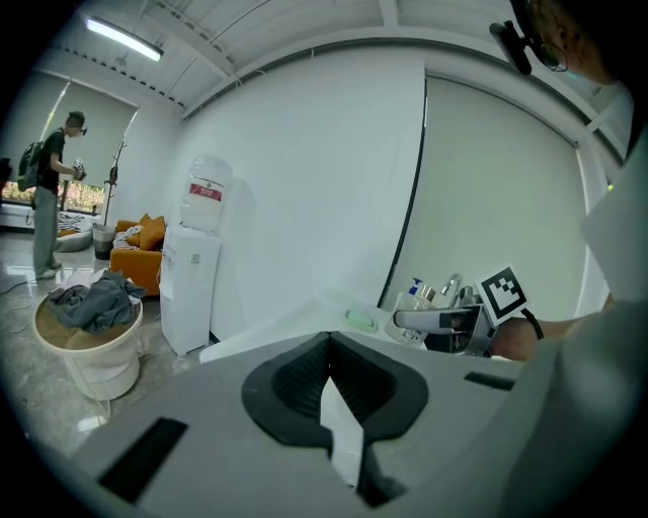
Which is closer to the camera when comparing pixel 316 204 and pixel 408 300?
pixel 408 300

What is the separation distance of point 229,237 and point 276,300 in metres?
0.547

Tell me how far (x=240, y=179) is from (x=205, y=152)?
3.199ft

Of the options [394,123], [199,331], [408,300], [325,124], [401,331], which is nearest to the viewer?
[401,331]

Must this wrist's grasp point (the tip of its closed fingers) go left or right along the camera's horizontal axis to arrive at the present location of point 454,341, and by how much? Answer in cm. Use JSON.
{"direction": "right", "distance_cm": 20.6}

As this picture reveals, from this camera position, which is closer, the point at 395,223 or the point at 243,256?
the point at 395,223

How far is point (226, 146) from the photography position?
1035 mm

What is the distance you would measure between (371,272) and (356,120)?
0.780 metres

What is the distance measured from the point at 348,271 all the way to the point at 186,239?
88.8 centimetres

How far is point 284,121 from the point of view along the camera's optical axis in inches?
31.85

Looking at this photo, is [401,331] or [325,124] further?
[325,124]

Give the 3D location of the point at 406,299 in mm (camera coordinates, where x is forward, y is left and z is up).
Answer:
(226, -132, -68)

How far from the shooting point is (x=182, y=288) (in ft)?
2.351

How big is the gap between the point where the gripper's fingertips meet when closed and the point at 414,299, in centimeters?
17.2

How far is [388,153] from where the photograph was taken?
1.898ft

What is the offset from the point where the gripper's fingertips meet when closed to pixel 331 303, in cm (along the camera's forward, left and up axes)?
(51.1, -2.1, -13.4)

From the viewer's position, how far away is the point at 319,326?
0.418 m

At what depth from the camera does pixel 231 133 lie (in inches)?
40.77

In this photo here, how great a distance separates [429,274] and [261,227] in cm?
90.2

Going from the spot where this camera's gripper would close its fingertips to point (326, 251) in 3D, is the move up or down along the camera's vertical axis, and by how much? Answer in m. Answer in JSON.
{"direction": "up", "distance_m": 0.083}

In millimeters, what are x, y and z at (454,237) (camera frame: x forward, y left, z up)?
(612, -629, 102)

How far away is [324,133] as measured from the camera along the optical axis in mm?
696

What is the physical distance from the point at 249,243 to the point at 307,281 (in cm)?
43.0

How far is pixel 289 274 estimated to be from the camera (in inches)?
28.65

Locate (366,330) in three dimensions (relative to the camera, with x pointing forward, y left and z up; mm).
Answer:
(471, -137, -240)

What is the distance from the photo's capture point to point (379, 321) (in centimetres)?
52.5

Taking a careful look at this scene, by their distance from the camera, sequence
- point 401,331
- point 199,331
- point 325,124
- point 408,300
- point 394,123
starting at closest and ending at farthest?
point 401,331
point 408,300
point 394,123
point 325,124
point 199,331
